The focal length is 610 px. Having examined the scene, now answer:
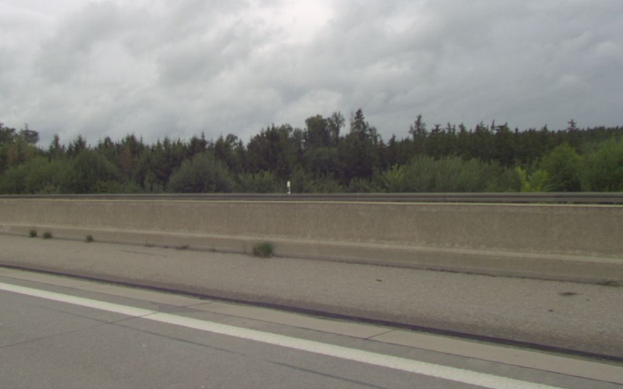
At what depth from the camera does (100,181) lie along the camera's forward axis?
76.2m

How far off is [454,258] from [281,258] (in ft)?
9.31

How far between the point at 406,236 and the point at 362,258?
0.75 m

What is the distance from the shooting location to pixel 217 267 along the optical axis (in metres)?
9.82

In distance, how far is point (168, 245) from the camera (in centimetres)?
1159

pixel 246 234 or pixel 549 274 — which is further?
pixel 246 234

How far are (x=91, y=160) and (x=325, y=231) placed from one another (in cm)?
7142

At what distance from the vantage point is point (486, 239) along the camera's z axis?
836 cm

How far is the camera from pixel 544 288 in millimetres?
7507

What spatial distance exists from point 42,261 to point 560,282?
8.87m

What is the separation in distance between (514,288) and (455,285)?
680mm

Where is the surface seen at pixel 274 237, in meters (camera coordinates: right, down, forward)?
(-0.64, 0.70, 10.25)

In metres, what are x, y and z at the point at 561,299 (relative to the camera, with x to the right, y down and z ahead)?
(2.71, 1.12, 7.21)

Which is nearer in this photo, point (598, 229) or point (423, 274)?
point (598, 229)

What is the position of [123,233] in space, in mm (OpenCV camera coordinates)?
(-3915, 795, 12386)

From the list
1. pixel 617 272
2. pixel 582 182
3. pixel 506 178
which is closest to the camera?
pixel 617 272

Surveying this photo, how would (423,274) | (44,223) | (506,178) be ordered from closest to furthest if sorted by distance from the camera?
(423,274), (44,223), (506,178)

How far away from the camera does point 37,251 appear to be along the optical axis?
12.4m

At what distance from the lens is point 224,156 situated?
7512 cm

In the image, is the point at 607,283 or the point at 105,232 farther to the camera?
the point at 105,232

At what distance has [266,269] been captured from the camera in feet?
30.6

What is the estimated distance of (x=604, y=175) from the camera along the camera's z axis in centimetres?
4443

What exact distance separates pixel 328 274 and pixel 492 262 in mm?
2159
